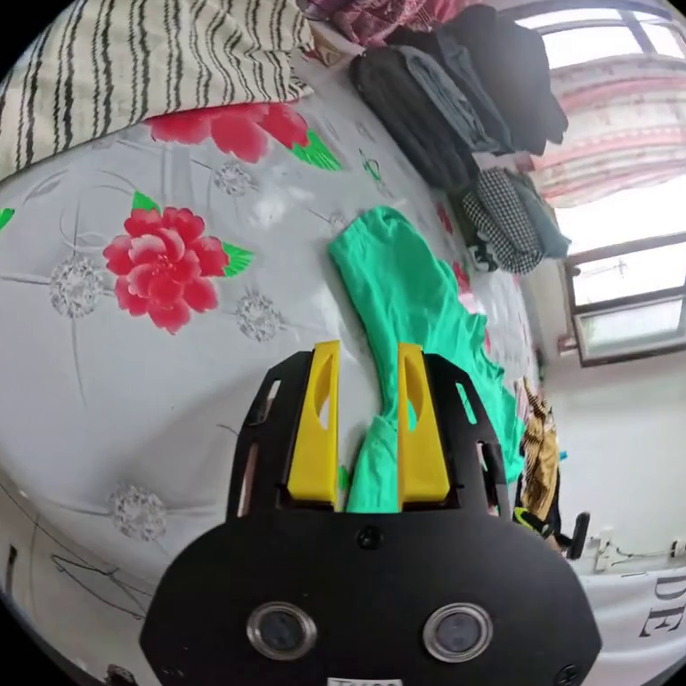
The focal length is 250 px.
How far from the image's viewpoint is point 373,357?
25.4 cm

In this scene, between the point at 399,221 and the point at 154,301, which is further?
the point at 399,221

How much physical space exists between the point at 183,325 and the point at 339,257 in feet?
0.489

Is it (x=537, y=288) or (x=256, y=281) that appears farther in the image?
(x=537, y=288)

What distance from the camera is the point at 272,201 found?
193 millimetres

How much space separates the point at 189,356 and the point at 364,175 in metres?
0.308

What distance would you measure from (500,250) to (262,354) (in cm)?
64.8

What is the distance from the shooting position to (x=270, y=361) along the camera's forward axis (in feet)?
0.569

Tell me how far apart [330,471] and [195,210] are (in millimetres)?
182

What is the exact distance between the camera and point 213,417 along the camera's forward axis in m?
0.137

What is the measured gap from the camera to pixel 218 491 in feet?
0.412

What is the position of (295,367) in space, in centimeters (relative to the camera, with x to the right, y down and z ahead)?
(-2.0, 1.0, 10.4)

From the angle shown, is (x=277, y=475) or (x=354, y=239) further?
(x=354, y=239)

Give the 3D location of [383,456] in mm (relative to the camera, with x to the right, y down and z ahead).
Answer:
(35, 106, 216)

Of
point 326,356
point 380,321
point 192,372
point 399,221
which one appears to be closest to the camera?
point 326,356

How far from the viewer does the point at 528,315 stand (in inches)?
70.29

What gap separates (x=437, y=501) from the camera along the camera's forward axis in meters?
0.058

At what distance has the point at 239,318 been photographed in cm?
16.3

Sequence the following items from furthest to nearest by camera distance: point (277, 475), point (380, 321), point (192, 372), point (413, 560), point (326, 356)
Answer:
point (380, 321) → point (192, 372) → point (326, 356) → point (277, 475) → point (413, 560)

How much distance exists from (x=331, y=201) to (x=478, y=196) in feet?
1.618

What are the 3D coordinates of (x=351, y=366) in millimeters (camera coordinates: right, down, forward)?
(8, 21, 230)

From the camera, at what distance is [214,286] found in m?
0.153

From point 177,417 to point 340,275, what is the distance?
0.182m
